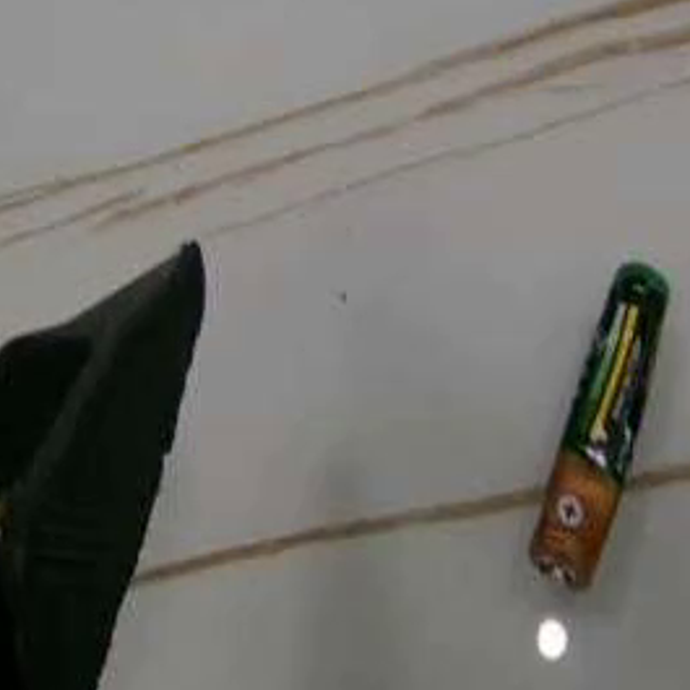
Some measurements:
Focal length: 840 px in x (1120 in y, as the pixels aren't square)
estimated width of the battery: 1.1 centimeters
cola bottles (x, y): Not in frame
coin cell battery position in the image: Not in view
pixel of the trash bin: Not visible
